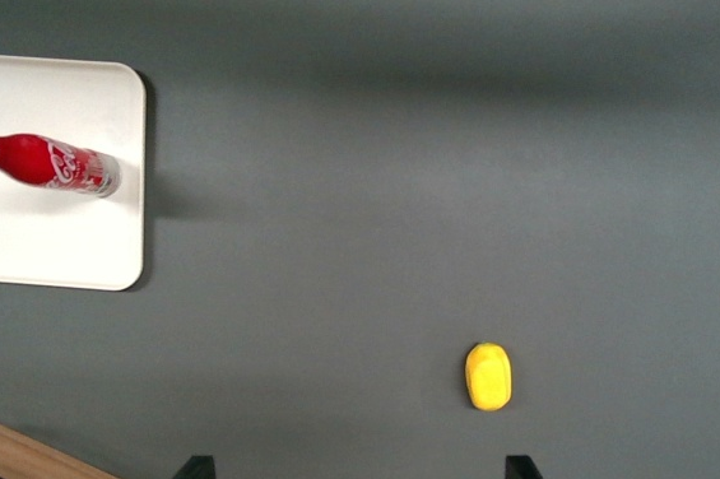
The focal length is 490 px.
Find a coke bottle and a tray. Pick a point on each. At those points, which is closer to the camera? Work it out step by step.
Coke bottle: pixel (49, 164), depth ≈ 47.1 cm
Tray: pixel (61, 245), depth ≈ 59.5 cm
Compare the depths: 47.1 < 59.5
Answer: coke bottle
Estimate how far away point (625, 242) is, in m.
0.573
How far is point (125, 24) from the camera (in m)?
0.565
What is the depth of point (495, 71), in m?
0.557
